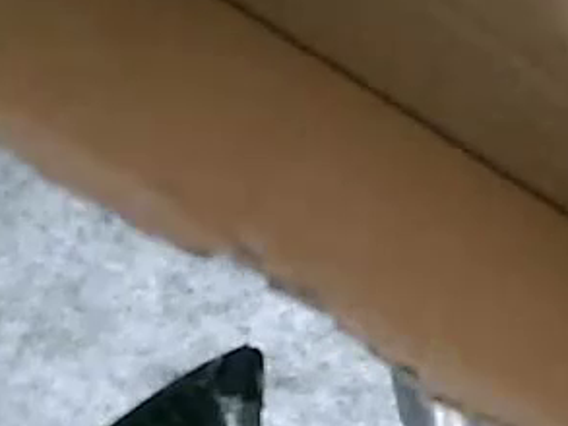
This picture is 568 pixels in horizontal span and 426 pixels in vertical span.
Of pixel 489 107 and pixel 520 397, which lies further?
pixel 489 107

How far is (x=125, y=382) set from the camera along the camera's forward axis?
0.146 meters

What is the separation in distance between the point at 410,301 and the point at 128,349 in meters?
0.068

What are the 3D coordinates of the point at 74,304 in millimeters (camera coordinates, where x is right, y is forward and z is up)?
(-33, 139, -14)

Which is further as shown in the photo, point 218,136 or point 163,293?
point 163,293

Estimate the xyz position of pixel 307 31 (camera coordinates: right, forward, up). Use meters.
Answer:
(0.003, 0.115, 0.024)

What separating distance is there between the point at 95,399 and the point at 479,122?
0.258 feet

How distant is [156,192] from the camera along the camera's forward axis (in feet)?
0.253

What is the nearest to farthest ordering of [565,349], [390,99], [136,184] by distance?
[136,184] < [565,349] < [390,99]

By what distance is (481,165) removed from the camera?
0.121 metres

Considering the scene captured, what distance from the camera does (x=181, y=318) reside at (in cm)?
13.8

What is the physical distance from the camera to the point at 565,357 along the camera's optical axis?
96 millimetres

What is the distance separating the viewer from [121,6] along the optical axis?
9.8cm

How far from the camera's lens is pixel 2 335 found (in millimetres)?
144

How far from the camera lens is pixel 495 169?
0.122 metres

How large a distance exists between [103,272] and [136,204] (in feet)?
0.200

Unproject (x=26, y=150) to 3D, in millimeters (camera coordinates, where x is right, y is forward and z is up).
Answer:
(-22, 75, 5)

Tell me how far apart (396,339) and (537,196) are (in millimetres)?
52

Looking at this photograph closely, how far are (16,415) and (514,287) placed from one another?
0.302 ft

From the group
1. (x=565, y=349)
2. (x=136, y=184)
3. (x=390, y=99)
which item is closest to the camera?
(x=136, y=184)

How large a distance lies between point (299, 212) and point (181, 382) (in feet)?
0.135

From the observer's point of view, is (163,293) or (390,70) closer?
(390,70)

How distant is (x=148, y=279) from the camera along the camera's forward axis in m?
0.135
